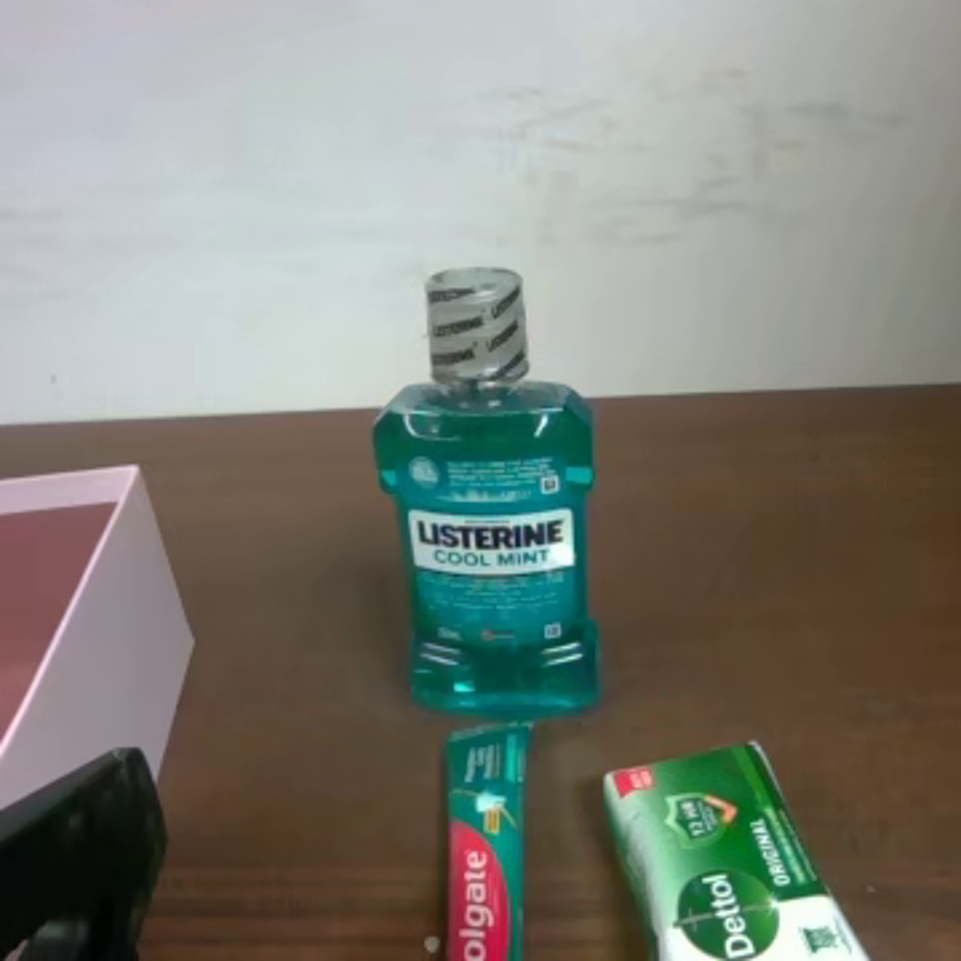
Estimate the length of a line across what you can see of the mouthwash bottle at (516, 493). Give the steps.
Physical size: about 7.2 cm
Endpoints: (392, 496), (589, 492)
Size in pixels = sqrt((589 - 392)^2 + (496 - 492)^2) = 197 px
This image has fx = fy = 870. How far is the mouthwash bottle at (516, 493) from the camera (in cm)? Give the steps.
Depth = focal length * physical size / size in pixels = 870 * 7.2 / 197 = 31.8 cm
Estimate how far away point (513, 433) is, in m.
0.299
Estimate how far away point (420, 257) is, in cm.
58.6
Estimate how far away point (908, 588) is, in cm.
42.1
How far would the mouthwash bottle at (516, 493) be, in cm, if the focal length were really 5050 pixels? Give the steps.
Depth = focal length * physical size / size in pixels = 5050 * 7.2 / 197 = 184.6 cm
